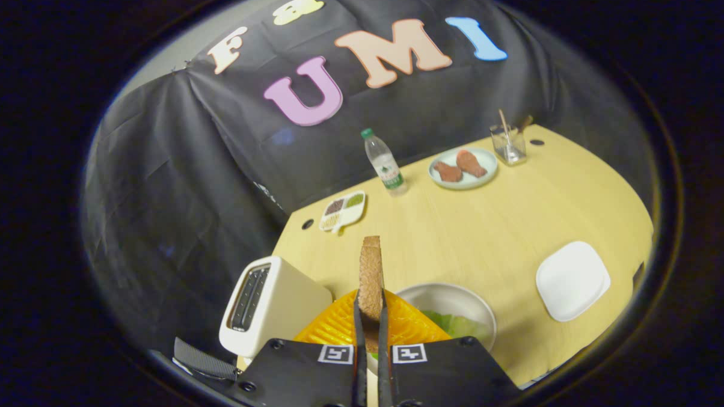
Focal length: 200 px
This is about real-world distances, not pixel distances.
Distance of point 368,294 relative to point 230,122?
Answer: 1025 mm
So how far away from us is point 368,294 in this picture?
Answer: 110 mm
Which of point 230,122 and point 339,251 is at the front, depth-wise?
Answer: Point 339,251
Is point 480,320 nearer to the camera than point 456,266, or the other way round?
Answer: Point 480,320
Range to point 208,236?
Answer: 661 mm
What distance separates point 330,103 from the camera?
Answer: 685 mm
